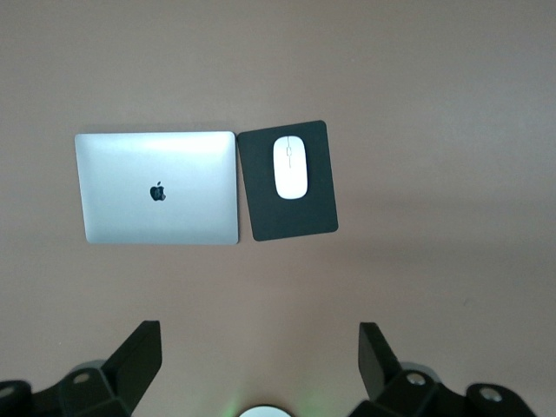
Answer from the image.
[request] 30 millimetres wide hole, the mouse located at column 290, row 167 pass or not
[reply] Nope.
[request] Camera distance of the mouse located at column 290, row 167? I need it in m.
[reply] 0.606 metres.
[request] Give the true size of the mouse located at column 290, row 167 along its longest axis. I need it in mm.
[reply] 114 millimetres.
